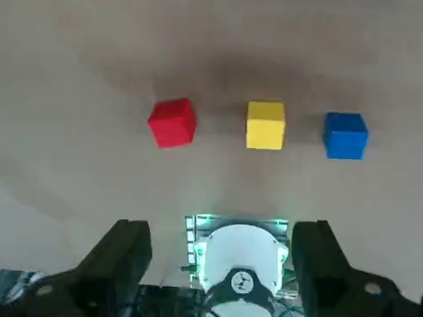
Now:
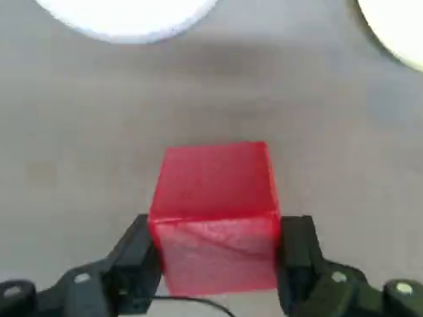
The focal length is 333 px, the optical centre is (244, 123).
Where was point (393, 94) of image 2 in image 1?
out of view
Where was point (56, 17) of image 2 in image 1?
out of view
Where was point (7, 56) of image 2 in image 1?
out of view
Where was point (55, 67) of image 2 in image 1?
out of view
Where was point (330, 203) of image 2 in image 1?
out of view
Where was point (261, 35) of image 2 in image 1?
out of view
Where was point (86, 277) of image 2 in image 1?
on the gripper
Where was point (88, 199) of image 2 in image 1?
out of view
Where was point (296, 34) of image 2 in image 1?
out of view
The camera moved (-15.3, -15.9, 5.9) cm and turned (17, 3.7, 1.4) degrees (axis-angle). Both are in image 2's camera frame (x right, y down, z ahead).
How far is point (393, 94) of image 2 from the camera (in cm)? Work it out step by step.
Match in image 1: out of view, so can't triangulate
Estimated depth ≈ 31.2 cm
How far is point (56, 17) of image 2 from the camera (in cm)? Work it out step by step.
Match in image 1: out of view, so can't triangulate
Estimated depth ≈ 27.1 cm
